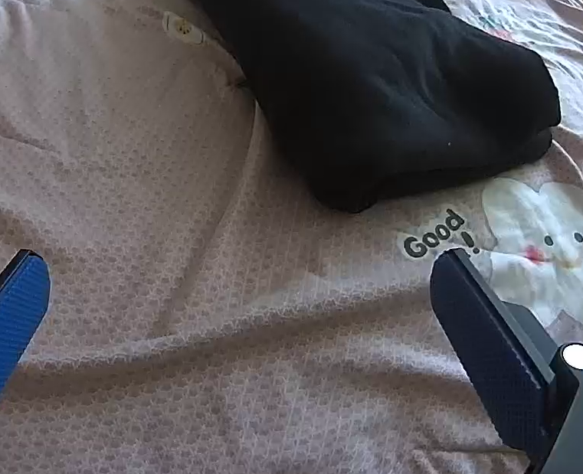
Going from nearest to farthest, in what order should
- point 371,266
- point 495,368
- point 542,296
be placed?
point 495,368, point 371,266, point 542,296

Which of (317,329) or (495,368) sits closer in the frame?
(495,368)

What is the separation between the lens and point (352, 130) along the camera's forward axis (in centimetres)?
20.1

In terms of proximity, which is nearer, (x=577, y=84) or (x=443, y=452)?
(x=443, y=452)

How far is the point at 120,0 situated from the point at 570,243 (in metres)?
0.349

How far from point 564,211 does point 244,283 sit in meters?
0.219

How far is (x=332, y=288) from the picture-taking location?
0.194 meters

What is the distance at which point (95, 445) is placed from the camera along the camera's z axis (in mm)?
149

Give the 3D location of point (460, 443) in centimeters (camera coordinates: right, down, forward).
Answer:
(7.4, 9.3, 18.3)

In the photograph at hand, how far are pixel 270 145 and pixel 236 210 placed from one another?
4.7 centimetres

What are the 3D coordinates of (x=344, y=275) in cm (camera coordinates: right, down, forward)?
(2.3, 1.7, 20.9)

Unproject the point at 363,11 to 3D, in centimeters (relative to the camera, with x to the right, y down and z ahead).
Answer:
(4.3, -12.3, 24.0)

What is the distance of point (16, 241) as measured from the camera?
0.178 meters

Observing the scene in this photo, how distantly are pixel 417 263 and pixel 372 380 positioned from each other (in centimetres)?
6.4

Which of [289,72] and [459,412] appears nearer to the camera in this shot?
[459,412]

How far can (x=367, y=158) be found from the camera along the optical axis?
19.8 centimetres

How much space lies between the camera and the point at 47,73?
0.238 meters

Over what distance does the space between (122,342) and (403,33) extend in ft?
0.680

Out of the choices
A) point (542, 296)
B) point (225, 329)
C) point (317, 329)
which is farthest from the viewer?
point (542, 296)

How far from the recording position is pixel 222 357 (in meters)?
0.176

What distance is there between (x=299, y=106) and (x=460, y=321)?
5.67 inches

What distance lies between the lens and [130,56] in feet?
0.866

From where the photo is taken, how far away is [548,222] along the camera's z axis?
0.880 ft
